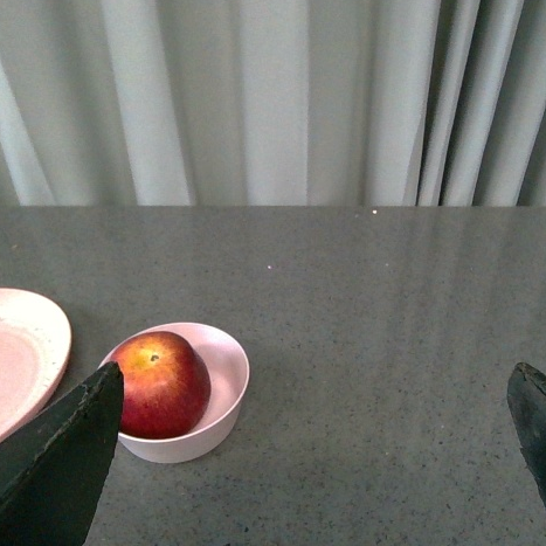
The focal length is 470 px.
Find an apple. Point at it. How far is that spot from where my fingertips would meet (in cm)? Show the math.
Where the fingertips would meet: pixel (314, 375), depth ~ 10.0 cm
Apple: pixel (166, 377), depth ~ 33.2 cm
Forward = object depth - fingertip depth = 33.2 - 10.0 = 23.2 cm
Right of the fingertips ~ -8.7 cm
Down from the fingertips ~ 5.3 cm
Straight-line distance = sqrt(forward**2 + right**2 + down**2) = sqrt(23.2**2 + (-8.7)**2 + 5.3**2) = 25.3 cm
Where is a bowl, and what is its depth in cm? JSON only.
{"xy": [223, 356], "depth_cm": 40.4}
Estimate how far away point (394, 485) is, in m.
0.332
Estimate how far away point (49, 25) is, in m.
0.580
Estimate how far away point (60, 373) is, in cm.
40.4
